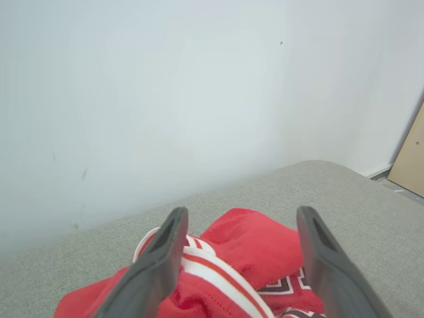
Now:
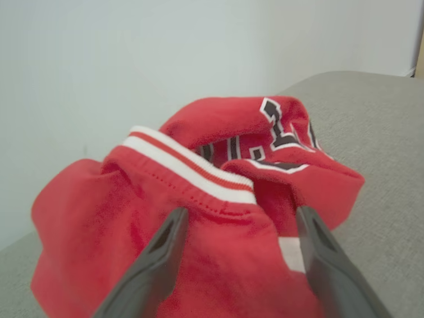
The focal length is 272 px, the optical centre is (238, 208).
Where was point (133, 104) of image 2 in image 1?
[148, 146]
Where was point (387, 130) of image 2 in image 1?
[374, 250]
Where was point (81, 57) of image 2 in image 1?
[115, 93]
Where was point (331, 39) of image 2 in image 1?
[333, 130]
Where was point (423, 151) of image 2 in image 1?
[401, 282]
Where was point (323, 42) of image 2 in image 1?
[326, 131]
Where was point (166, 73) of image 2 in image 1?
[187, 126]
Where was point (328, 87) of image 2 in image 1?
[327, 184]
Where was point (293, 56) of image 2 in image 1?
[299, 137]
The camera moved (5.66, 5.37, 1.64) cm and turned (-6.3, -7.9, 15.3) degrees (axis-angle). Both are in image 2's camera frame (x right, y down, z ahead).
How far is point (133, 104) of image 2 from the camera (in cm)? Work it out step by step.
In image 1: (148, 146)
Lens distortion: small
Corrected for the turn = (148, 146) rotated by (6.3, 7.9, -15.3) degrees = (169, 138)
Shift in x = 169 - 133 = 36 px
Pixels from centre = 169 - 238 = -69 px
Depth = (focal length * move right - pixels from centre * move ahead) / shift = (272 * 5.66 - (-69) * 1.64) / 36 = (1539.52 - (-113.16)) / 36 = 1652.68 / 36 = 45.9 cm
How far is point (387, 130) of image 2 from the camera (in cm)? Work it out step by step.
In image 1: (374, 250)
Lens distortion: small
Corrected for the turn = (374, 250) rotated by (6.3, 7.9, -15.3) degrees = (427, 177)
Shift in y = 177 - 130 = 47 px
Pixels from centre = 177 - 208 = -31 px
Depth = (focal length * move down - pixels from centre * move ahead) / shift = (272 * 5.37 - (-31) * 1.64) / 47 = (1460.64 - (-50.84)) / 47 = 1511.48 / 47 = 32.2 cm
